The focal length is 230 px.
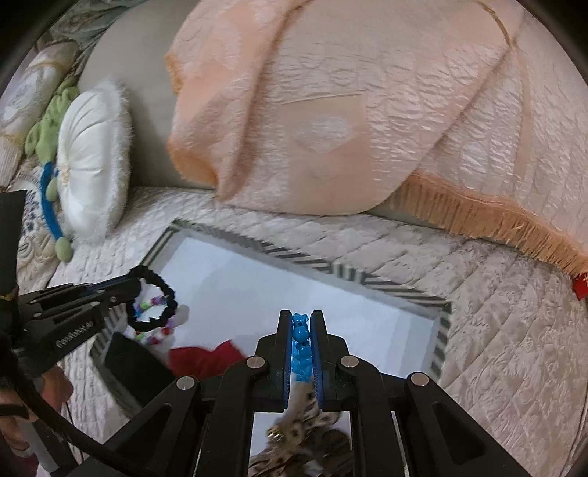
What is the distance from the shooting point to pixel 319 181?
0.23 metres

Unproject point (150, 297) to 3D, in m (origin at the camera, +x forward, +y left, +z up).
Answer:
(0.248, 0.189, -0.048)

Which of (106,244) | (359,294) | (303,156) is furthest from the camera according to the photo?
(106,244)

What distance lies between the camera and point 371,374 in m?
0.07

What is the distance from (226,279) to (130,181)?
509 mm

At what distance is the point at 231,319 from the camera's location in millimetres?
216

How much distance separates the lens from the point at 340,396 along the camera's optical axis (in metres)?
0.06

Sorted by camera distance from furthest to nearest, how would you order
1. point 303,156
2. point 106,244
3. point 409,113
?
point 106,244 > point 303,156 > point 409,113

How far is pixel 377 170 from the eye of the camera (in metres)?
0.19

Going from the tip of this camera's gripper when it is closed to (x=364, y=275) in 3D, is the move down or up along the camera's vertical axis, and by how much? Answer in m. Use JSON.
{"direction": "up", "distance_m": 0.024}

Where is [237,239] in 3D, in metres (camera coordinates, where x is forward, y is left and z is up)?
(0.239, 0.063, 0.023)

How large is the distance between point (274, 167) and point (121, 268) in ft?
0.99

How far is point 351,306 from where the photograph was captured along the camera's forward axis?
202 millimetres

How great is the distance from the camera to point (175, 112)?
0.708 ft

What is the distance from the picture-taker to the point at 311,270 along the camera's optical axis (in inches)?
8.45

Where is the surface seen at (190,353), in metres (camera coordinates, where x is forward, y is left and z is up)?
(0.171, 0.092, -0.082)

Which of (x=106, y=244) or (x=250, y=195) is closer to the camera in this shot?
(x=250, y=195)

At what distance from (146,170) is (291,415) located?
0.56m

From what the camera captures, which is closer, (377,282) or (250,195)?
(377,282)

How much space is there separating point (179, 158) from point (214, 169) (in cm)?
5.9

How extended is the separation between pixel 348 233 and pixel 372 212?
4.0 centimetres

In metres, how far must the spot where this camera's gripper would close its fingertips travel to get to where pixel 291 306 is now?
0.09

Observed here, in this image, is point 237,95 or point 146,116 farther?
point 146,116

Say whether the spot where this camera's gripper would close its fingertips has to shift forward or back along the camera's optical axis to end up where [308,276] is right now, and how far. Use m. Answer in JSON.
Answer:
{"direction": "forward", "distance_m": 0.094}

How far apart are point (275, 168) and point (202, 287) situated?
0.17m

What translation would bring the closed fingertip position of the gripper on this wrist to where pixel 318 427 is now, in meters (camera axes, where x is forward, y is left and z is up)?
(0.004, -0.015, -0.086)

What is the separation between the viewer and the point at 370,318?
19.2cm
